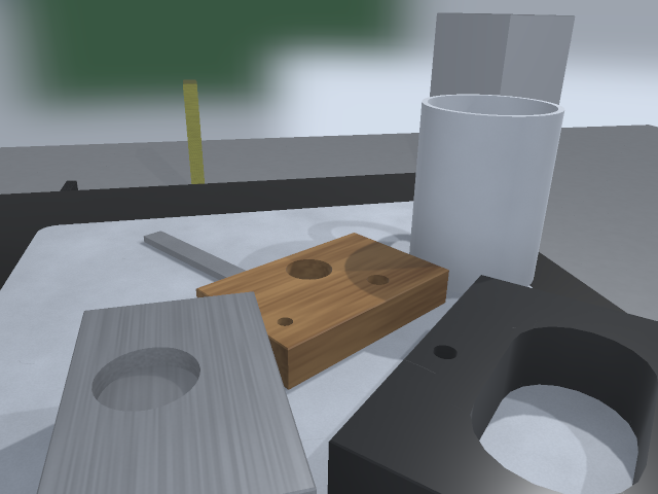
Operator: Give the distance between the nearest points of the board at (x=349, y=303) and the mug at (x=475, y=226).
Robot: 1 cm
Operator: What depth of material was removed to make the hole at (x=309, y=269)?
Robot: 1 cm
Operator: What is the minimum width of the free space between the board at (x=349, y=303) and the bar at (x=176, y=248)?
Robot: 2 cm
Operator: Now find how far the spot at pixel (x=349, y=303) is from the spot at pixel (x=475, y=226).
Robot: 8 cm
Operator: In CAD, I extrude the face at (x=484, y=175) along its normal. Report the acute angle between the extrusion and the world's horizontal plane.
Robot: 0°
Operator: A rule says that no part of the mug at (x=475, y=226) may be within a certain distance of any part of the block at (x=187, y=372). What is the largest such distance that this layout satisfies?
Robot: 12 cm
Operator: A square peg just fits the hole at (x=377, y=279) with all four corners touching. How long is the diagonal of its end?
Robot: 1 cm
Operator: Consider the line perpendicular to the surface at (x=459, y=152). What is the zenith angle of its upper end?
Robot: 90°
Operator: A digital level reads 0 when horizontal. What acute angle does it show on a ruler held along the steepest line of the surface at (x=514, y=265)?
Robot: 90°
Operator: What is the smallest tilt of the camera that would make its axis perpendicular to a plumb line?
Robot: 24°
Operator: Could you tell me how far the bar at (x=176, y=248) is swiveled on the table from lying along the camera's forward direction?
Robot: 48°
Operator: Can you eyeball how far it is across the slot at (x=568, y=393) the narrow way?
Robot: 5 cm
